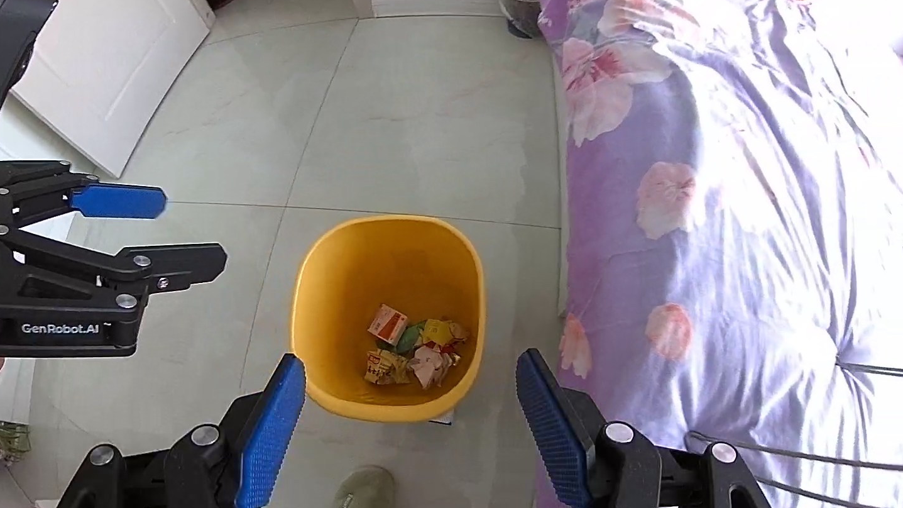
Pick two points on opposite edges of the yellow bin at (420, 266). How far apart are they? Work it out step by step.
True size ≈ 22.5 cm
Edge pixels: (388, 215), (388, 421)
Apparent size = 421 - 215 = 206 px
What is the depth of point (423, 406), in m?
0.359
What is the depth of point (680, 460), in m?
0.069
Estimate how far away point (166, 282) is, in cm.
12.6
